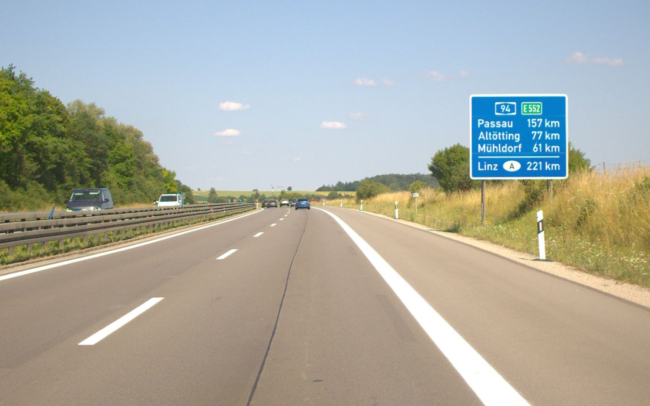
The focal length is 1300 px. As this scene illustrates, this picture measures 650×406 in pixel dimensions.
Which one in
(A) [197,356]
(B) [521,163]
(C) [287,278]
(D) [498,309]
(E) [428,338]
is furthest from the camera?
(B) [521,163]

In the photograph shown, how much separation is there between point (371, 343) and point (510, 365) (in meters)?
2.12

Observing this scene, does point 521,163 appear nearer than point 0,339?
No

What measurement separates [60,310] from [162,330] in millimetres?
3111

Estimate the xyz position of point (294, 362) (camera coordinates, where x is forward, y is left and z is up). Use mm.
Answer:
(11411, 270, -1391)

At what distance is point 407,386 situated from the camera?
1013 centimetres

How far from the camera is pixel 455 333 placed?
13.7m

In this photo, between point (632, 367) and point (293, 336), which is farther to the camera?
point (293, 336)

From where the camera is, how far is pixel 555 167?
46.3 metres

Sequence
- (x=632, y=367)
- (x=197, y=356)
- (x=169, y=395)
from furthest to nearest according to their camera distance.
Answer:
1. (x=197, y=356)
2. (x=632, y=367)
3. (x=169, y=395)

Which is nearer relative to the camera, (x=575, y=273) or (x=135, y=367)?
(x=135, y=367)

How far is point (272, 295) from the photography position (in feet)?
61.7

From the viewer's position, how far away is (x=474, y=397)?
375 inches

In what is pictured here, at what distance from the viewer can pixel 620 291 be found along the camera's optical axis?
1851cm

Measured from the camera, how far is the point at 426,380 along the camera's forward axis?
1017 centimetres

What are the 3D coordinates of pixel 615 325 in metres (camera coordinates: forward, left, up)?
(14.26, -3.19, -1.34)

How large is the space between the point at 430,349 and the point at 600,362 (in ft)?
5.59

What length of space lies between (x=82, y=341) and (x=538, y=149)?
34.5 metres

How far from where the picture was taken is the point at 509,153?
4635 centimetres

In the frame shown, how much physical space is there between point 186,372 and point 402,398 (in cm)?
227

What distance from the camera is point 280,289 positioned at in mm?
19706

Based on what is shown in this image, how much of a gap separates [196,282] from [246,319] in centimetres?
646

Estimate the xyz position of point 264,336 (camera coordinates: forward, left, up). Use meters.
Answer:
(13.66, 0.63, -1.39)
